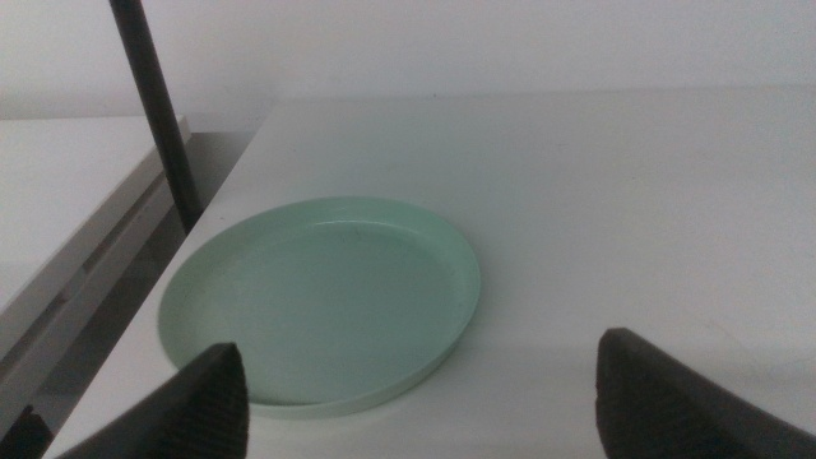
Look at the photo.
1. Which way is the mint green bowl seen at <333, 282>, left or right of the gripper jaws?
left
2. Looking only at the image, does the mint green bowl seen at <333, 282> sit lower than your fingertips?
no
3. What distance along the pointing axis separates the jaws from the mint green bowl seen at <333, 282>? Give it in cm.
23.1
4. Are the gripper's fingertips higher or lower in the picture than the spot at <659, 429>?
higher
